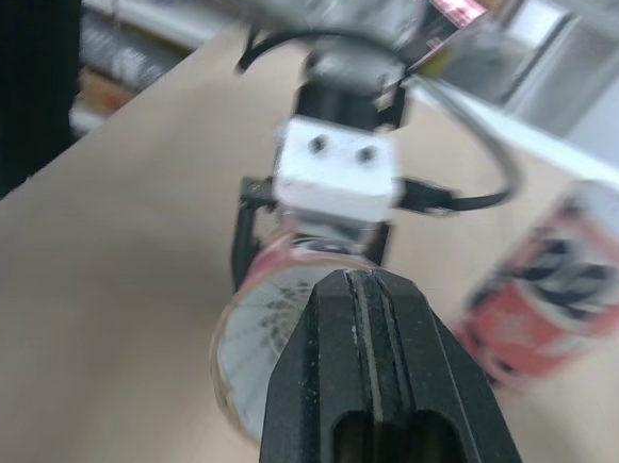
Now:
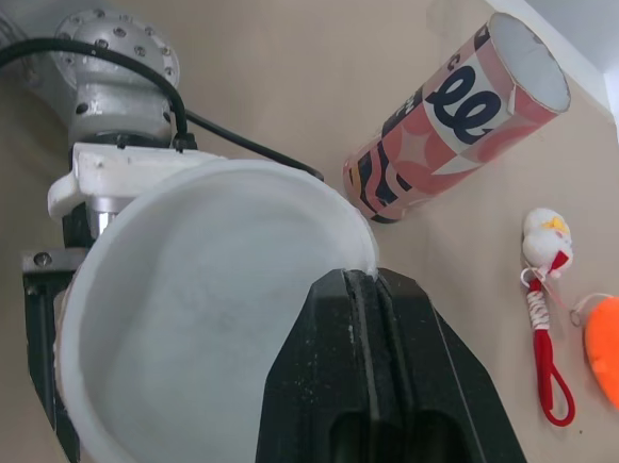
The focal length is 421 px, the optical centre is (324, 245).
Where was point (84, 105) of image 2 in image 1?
moved
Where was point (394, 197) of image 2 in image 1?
[494, 380]
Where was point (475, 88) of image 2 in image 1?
[582, 263]
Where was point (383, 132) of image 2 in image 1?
[469, 309]
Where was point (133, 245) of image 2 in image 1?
moved
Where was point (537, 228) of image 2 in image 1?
out of view
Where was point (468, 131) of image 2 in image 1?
[578, 307]
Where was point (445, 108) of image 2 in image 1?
[545, 284]
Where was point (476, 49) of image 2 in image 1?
[574, 222]
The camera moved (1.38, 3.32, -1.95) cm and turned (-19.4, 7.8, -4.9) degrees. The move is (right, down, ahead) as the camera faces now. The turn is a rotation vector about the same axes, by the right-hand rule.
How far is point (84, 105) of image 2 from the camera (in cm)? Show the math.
Same point in image 1: it moved, so can't triangulate
Depth by eye ~ 18.8 cm
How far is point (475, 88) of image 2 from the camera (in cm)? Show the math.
Same point in image 1: (582, 263)
Lens distortion: small
With the camera's turn undone = (582, 263) rotated by (19.4, -7.8, 4.9) degrees = (519, 140)
Disparity in y = 140 - 88 = 52 px
Pixels from centre = 140 - 245 = -105 px
Depth = (focal length * move down - pixels from centre * move ahead) / disparity = (421 * 3.32 - (-105) * (-1.95)) / 52 = (1397.72 - 204.75) / 52 = 1192.97 / 52 = 22.9 cm
